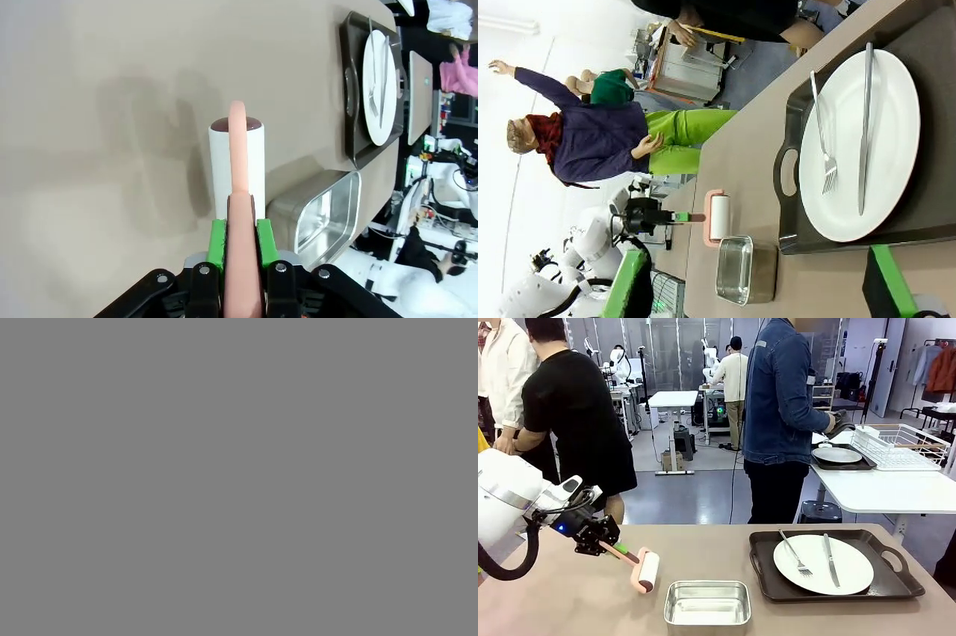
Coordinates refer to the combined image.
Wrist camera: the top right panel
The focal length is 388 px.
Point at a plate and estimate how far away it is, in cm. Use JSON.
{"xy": [893, 148], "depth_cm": 43.6}
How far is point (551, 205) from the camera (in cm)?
425.8
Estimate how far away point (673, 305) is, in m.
2.157
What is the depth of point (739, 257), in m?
0.775
